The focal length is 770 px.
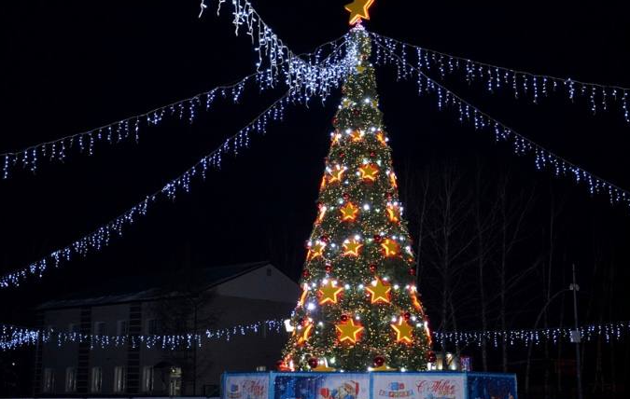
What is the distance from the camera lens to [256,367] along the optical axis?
141 feet

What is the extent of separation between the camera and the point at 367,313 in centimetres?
1675

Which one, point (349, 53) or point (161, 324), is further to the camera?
point (161, 324)

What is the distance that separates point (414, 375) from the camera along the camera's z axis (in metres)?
13.5

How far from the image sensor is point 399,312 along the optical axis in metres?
16.9

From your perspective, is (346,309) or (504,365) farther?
(504,365)

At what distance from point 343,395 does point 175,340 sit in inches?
1147

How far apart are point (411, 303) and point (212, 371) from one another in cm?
2654

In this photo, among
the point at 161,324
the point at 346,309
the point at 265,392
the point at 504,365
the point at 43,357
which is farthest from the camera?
the point at 43,357

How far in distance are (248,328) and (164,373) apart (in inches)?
202

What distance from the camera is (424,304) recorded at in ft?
129

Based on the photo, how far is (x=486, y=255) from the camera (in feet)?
118

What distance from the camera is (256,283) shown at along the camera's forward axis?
4458 cm

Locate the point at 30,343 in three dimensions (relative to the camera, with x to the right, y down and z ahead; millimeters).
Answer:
(-19375, 9819, 53432)

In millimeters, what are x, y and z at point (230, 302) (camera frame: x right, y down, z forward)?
(-4709, 5725, 43188)

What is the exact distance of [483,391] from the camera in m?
14.0

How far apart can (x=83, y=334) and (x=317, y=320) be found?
34144 mm

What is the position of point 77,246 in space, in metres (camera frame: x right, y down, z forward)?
(-7.58, 1.51, 25.04)

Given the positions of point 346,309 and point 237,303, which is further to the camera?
point 237,303

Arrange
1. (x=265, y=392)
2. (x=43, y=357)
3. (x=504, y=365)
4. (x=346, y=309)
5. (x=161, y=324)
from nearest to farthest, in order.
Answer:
(x=265, y=392), (x=346, y=309), (x=504, y=365), (x=161, y=324), (x=43, y=357)

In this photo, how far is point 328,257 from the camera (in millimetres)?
17183

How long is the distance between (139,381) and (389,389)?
32.0 m

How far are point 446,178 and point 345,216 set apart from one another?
16.6 metres
